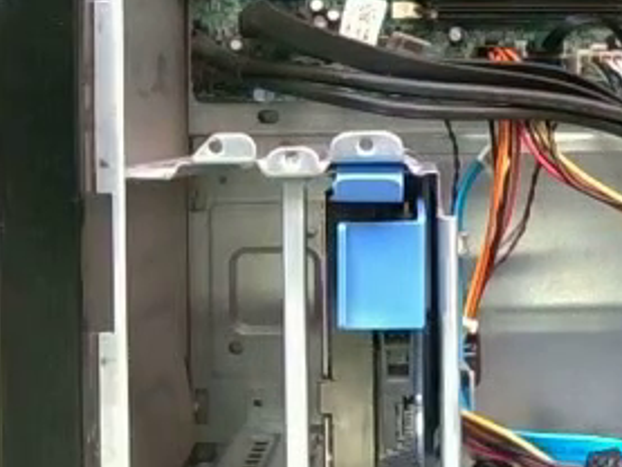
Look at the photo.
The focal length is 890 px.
- camera depth of the surface at [582, 429] (cm): 38
- the surface at [582, 429] to the surface at [209, 28] straight line (cm): 23
- camera depth of the surface at [528, 382] (cm): 38
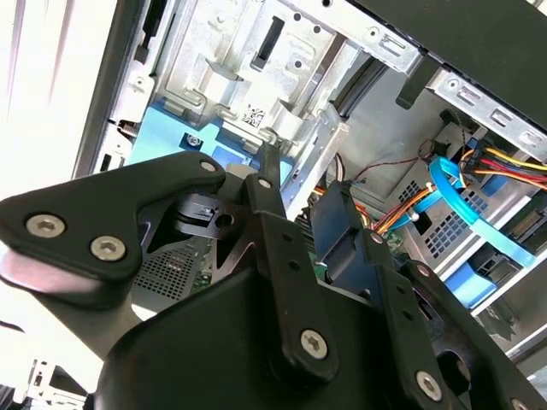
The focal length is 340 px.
- camera depth of the surface at [124, 33] (cm): 15
- the surface at [299, 260] to the surface at [124, 33] straight line (cm): 14
- camera depth of the surface at [459, 369] (cm): 10
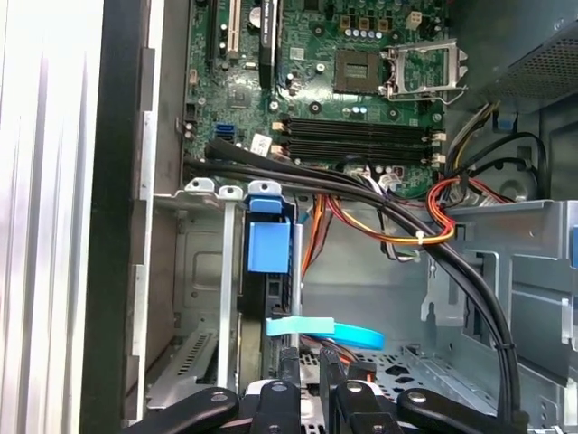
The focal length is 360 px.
- camera depth of the surface at [60, 249] (cm): 33
- the surface at [219, 95] to the surface at [498, 336] straight line (cm): 29
- camera depth of the surface at [219, 95] (cm): 33
